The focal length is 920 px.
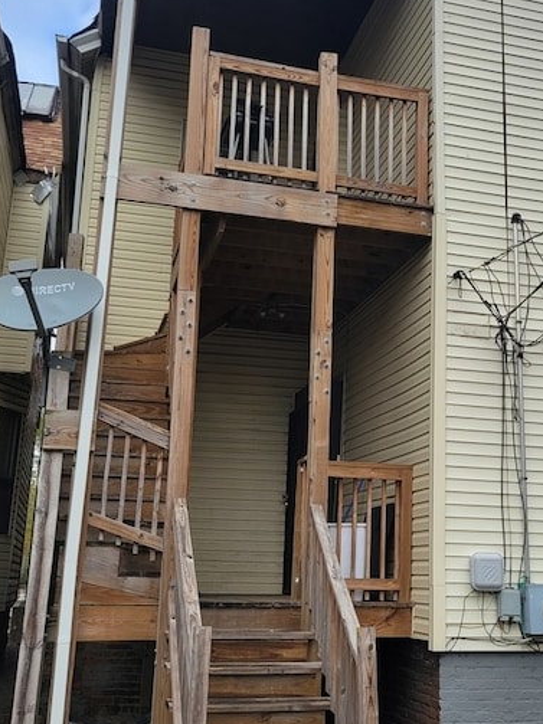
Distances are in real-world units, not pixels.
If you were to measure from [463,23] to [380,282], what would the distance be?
2.58 meters

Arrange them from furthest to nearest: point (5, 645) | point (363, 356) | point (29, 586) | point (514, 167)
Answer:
point (5, 645), point (363, 356), point (514, 167), point (29, 586)

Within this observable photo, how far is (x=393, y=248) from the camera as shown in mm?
8338

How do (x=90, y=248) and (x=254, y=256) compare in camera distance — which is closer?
(x=254, y=256)

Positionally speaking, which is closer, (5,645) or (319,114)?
(319,114)

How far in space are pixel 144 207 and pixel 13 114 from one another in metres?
2.81

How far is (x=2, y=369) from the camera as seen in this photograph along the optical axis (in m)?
13.3

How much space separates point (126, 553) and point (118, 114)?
3.48 metres

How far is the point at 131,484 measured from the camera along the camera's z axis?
830cm

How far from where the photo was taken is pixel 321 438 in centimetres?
728

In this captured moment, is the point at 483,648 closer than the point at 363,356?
Yes

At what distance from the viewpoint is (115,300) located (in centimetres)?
1087

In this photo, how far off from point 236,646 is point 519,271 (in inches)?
157

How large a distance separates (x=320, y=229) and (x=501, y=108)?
2164 millimetres

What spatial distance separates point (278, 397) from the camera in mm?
10868

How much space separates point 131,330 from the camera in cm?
1076

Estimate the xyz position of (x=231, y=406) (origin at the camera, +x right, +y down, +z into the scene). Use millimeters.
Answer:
(-461, 519, 10714)

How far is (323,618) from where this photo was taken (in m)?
6.43

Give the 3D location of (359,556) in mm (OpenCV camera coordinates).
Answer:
(727, 1605, 7522)

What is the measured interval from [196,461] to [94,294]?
3.90 m

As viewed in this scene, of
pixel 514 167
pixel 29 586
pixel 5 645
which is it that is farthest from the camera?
pixel 5 645

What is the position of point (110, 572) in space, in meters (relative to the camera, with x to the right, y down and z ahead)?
(-1.21, 1.58, 7.00)

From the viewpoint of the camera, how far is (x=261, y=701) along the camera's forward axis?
19.8ft
